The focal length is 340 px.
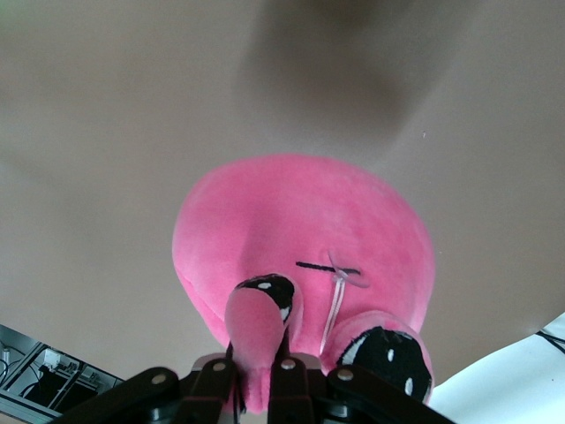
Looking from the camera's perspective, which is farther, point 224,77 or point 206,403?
point 224,77

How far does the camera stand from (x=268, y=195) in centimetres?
25.0

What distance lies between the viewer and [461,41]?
362 millimetres

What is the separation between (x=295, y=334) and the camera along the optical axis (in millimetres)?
164

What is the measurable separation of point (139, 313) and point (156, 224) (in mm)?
256

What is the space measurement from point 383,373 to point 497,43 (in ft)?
1.22

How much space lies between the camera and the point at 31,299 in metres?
0.78

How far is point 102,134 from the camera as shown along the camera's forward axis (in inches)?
19.97

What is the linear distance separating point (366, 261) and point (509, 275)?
391 mm

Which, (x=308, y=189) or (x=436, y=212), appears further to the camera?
(x=436, y=212)

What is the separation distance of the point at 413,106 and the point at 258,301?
350 mm

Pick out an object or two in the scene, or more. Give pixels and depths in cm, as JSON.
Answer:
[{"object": "hot-pink plush toy", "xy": [300, 221], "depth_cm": 24.0}]

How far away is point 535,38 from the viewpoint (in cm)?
35.0

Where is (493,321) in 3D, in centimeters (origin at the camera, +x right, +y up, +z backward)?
(34.4, -17.8, -55.6)

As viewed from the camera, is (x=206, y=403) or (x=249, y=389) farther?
(x=249, y=389)

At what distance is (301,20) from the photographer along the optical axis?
38.0 cm

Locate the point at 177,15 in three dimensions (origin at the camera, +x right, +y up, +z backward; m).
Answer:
(-0.128, 0.235, -0.402)

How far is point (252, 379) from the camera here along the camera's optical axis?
4.65 inches
